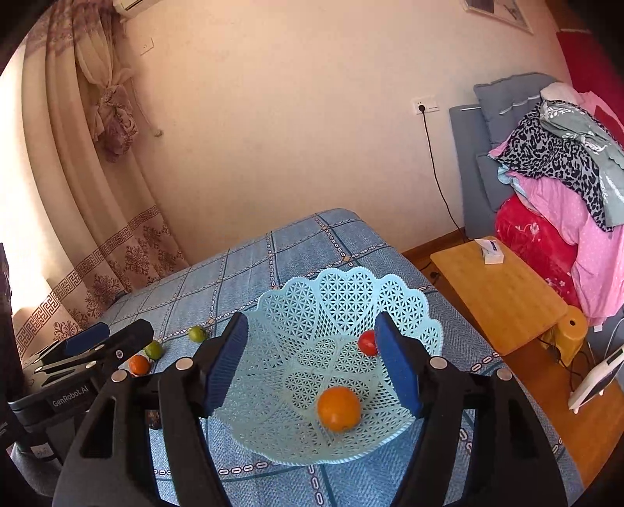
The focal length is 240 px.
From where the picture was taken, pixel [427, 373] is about 7 centimeters away.
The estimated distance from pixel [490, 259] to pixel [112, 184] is 170 centimeters.
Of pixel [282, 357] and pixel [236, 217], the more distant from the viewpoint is pixel [236, 217].
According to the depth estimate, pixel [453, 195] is 131 centimeters from the camera.
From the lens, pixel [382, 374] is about 20 centimeters away.
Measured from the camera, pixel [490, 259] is 80 centimeters away.
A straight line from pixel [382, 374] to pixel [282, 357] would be 12 centimeters long.
